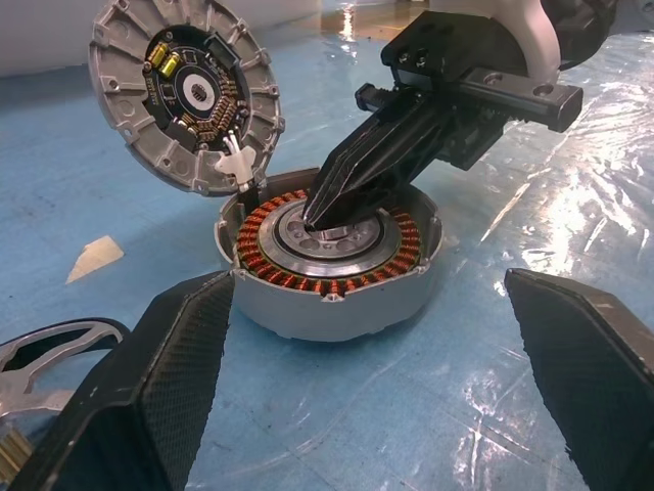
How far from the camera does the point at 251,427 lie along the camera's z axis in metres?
0.128

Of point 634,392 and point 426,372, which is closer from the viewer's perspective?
point 634,392

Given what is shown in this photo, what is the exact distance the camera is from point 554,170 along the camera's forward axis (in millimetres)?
270

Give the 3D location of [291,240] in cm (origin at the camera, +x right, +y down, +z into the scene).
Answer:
(-1.4, -0.3, 15.8)

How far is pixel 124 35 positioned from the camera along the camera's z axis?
14.0 cm

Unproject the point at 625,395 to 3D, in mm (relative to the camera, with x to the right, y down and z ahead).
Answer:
(47, 23, 62)

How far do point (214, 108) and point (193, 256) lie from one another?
7.0 centimetres

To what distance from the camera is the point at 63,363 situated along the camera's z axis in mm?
140

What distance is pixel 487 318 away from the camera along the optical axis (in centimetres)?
16.3

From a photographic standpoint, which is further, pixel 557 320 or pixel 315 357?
pixel 315 357

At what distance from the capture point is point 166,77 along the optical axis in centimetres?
15.5

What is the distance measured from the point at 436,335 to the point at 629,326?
0.300 ft

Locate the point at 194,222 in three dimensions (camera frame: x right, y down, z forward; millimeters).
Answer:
(-72, -14, 219)

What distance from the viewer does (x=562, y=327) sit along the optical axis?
0.079 metres

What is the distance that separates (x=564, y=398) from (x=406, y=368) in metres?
0.071

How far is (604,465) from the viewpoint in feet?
0.219

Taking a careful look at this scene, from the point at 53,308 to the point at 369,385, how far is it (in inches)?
5.36

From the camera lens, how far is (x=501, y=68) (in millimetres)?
154

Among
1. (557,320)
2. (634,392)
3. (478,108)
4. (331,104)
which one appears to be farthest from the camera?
(331,104)

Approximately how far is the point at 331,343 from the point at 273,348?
0.073 ft

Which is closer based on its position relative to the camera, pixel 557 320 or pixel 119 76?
pixel 557 320

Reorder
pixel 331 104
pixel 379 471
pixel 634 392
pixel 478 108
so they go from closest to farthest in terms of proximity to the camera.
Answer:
pixel 634 392
pixel 379 471
pixel 478 108
pixel 331 104

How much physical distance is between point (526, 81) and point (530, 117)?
0.014m
